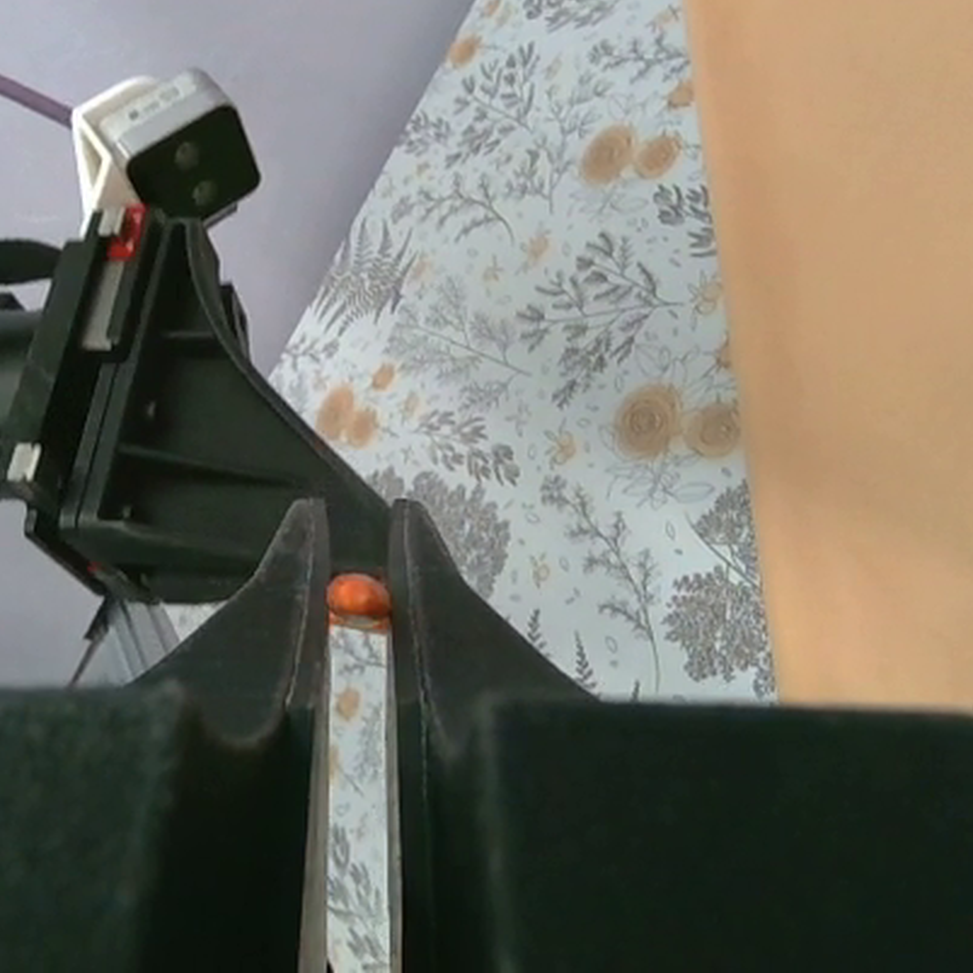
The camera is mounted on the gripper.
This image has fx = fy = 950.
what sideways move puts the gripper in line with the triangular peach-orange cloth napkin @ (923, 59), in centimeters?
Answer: Right by 24.6 centimeters
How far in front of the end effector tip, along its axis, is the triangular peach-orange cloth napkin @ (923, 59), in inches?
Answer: Approximately 12.1 inches
